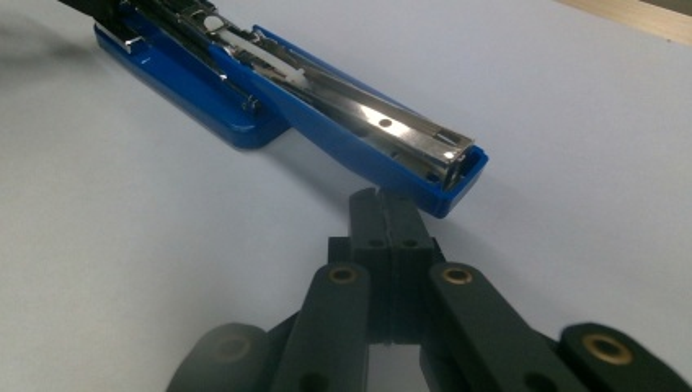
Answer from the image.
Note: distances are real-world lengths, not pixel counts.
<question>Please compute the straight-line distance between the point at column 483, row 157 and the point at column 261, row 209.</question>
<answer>8.0 centimeters</answer>
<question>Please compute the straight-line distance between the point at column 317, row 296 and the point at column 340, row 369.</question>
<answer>1.7 centimeters</answer>
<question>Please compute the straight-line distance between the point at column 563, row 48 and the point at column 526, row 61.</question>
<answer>3.0 centimeters</answer>
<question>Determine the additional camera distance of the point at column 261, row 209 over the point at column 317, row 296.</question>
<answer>7.3 centimeters.</answer>
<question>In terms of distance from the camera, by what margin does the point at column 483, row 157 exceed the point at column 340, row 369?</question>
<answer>By about 6.0 centimeters.</answer>
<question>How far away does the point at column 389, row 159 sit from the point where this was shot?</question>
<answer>About 10.6 centimeters from the camera.</answer>
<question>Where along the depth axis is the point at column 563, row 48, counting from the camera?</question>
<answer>Depth: 20.5 centimeters.</answer>
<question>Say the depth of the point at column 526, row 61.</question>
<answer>Somewhere near 19.6 centimeters.</answer>
